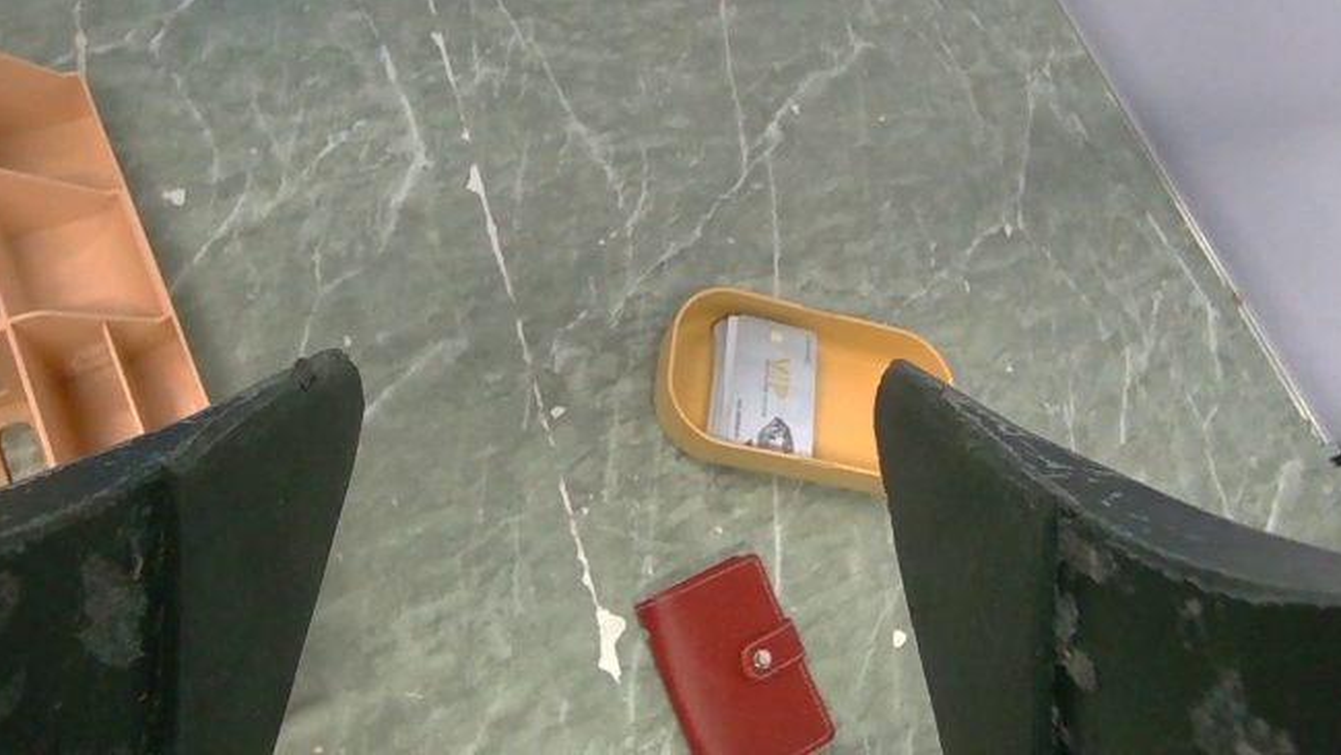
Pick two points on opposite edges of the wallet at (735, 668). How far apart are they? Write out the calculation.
Real size ≈ 7.7 cm
Edges: (670, 694), (800, 643)
Size in pixels = √((800 - 670)² + (694 - 643)²) = 140 px
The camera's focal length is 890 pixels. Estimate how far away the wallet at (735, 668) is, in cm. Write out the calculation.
Depth = focal length × real size / size in pixels = 890 × 7.7 / 140 = 49.0 cm
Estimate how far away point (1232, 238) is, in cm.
80.0
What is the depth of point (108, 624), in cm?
7.9
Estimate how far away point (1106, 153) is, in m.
0.784
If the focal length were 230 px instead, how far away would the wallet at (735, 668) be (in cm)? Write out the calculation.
Depth = focal length × real size / size in pixels = 230 × 7.7 / 140 = 12.7 cm
